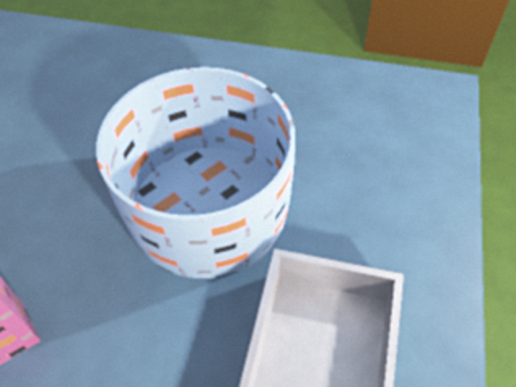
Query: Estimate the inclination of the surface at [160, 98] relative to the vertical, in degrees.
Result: Roughly 0 degrees.
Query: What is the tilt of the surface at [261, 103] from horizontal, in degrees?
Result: Roughly 90 degrees.
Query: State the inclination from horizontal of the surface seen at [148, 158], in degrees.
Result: Roughly 85 degrees.
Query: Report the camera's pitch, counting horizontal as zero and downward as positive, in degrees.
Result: Roughly 56 degrees.
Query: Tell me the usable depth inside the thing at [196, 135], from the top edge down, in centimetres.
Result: Roughly 12 centimetres.
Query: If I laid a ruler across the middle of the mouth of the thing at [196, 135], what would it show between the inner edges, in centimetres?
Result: Roughly 18 centimetres.
